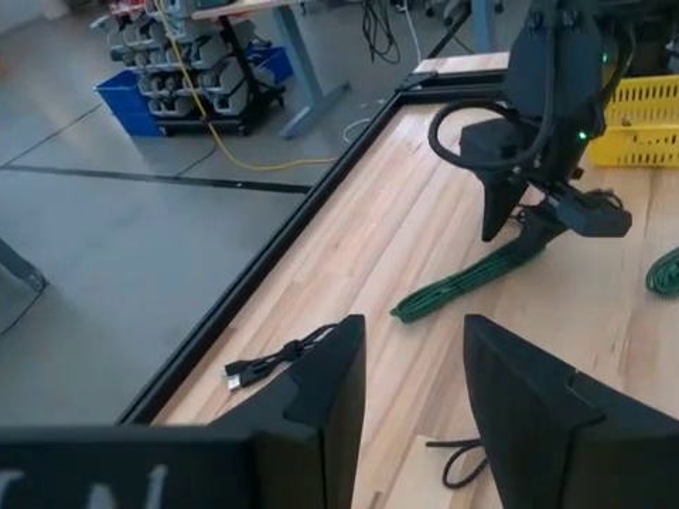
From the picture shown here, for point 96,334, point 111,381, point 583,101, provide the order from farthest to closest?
point 96,334 > point 111,381 > point 583,101

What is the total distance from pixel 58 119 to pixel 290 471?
17.652 feet

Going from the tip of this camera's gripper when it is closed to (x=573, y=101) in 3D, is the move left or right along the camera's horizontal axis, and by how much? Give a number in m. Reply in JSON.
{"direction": "right", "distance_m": 0.133}

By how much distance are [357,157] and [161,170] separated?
2798 millimetres

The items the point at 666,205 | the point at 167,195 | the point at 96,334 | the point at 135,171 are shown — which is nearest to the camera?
the point at 666,205

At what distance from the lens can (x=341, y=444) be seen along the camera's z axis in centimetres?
7.4

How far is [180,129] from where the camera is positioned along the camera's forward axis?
11.811 ft

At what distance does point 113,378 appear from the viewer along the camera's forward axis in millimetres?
1815

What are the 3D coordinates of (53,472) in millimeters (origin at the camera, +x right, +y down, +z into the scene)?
(-22, 17, 37)

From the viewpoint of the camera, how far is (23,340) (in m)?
2.19

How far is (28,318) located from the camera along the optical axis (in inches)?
90.94

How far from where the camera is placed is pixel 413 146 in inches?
26.77

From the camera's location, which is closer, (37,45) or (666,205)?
(666,205)

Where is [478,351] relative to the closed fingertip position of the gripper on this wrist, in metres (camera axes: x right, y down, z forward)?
(0.009, -0.001, -0.019)

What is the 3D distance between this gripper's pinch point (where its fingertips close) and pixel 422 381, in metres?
0.30

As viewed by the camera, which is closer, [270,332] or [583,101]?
[583,101]

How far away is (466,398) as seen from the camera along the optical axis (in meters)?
0.36

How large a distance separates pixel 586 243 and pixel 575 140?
131 mm

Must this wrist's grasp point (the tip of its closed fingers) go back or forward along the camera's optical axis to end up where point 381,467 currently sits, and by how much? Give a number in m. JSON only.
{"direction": "forward", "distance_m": 0.237}

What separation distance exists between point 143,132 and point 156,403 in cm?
380.3

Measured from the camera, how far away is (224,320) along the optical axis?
1.704 ft

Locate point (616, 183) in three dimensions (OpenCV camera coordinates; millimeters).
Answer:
(308, -79, 484)

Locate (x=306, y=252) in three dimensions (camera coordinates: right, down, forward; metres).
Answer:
(-0.040, -0.002, 0.573)

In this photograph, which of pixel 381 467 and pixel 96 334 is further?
pixel 96 334

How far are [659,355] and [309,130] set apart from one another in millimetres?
2786

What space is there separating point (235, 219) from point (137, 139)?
1918 mm

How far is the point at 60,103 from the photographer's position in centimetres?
494.2
